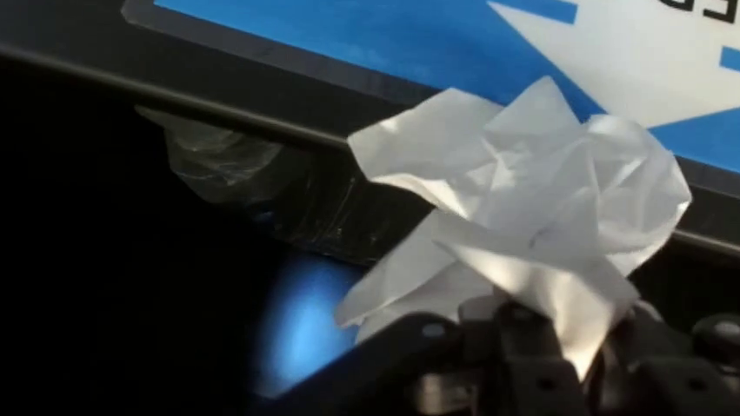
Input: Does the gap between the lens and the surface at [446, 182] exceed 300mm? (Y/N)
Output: N
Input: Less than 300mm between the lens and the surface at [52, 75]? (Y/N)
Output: Y
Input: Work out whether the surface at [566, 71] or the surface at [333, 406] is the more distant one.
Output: The surface at [566, 71]
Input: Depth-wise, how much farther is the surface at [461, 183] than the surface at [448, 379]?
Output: 33mm
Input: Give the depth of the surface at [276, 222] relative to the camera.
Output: 516mm
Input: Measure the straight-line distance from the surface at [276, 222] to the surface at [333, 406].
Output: 423mm
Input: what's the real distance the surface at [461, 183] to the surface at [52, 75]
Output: 122mm
